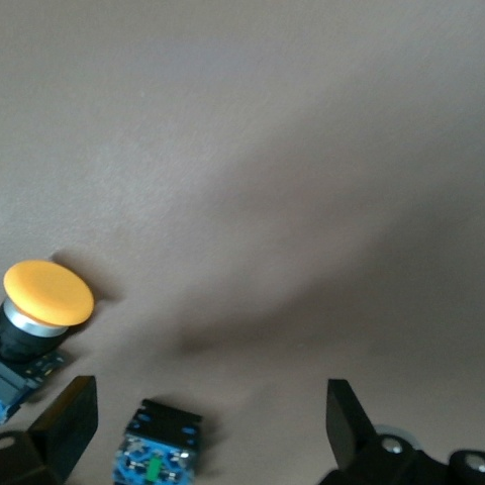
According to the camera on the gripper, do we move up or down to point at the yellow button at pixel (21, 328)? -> up
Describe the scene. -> A black gripper's two fingers reach in from the bottom edge over a plain grey surface. At the left is a push button with a round yellow cap and a silver collar, and near the bottom is a small black and blue block with a green part. Soft shadows fall across the otherwise empty surface.
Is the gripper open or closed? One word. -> Open
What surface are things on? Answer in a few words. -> A plain grey surface
